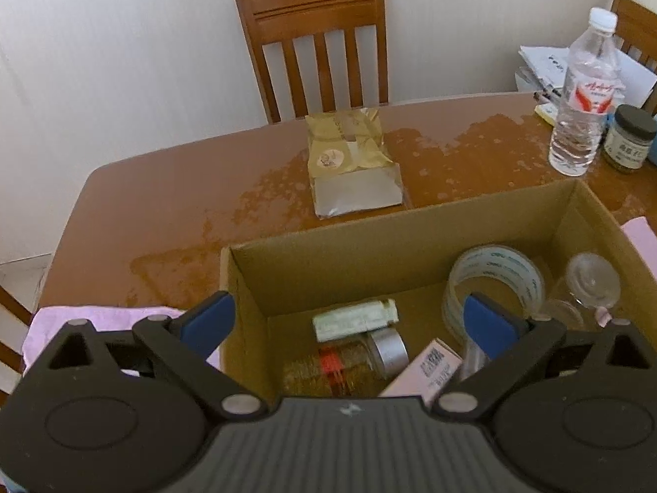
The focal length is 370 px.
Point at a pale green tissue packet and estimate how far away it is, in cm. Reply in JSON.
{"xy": [355, 320], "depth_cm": 26.4}
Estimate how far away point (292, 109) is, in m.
1.010
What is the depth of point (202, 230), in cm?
40.3
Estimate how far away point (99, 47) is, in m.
0.786
